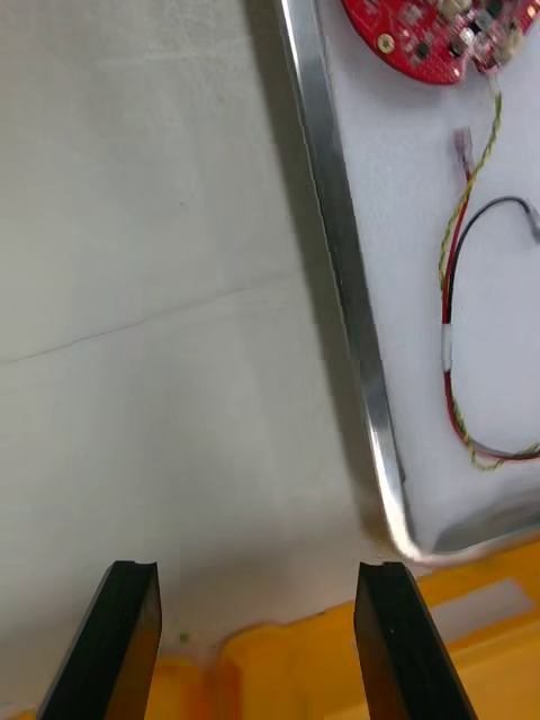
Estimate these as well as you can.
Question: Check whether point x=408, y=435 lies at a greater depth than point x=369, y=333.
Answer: Yep

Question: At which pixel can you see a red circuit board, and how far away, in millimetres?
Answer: x=429, y=34, 163 millimeters

